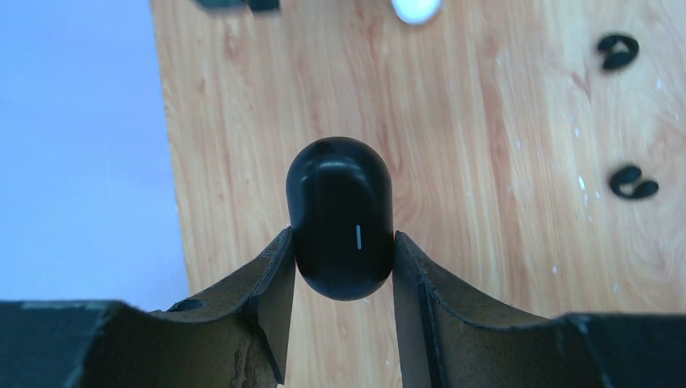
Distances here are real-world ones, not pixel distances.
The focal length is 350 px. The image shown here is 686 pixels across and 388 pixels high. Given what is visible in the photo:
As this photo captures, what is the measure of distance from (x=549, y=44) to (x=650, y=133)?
9.5 centimetres

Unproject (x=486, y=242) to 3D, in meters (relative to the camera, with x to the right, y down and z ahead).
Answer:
(0.118, 0.039, 0.299)

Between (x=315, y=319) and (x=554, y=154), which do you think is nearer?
(x=554, y=154)

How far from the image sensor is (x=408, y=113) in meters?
0.325

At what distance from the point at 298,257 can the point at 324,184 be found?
0.035 metres

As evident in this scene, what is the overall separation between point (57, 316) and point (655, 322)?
5.9 cm

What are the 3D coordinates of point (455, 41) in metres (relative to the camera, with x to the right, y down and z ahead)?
(0.092, -0.134, 0.300)

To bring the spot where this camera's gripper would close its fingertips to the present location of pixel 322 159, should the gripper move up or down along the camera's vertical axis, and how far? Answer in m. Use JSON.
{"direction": "up", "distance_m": 0.030}

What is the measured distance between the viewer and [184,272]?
19.96 inches

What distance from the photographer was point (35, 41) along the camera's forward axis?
38.7 centimetres

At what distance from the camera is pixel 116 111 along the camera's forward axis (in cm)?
45.1

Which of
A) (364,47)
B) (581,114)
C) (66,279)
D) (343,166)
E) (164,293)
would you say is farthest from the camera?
(164,293)

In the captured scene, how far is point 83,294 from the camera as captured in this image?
0.399 meters

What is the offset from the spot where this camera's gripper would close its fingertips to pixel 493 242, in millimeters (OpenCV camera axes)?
(124, 21, 147)

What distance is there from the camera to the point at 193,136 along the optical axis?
47.7cm

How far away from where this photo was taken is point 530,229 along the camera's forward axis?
28.2 cm

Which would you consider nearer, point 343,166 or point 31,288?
point 343,166

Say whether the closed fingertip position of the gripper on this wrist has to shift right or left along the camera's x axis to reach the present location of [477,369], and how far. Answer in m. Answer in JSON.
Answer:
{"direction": "right", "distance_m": 0.022}

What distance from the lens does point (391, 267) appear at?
0.142 m

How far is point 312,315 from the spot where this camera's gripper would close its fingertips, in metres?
0.279

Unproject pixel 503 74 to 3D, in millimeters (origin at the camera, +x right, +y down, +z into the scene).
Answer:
(125, -100, 283)

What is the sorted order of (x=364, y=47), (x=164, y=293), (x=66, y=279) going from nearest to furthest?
(x=364, y=47) < (x=66, y=279) < (x=164, y=293)

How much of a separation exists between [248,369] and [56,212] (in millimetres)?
439

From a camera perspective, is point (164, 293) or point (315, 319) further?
point (164, 293)

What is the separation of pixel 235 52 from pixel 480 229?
1.151 ft

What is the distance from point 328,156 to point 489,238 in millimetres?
224

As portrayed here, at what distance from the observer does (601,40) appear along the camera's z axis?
0.246 m
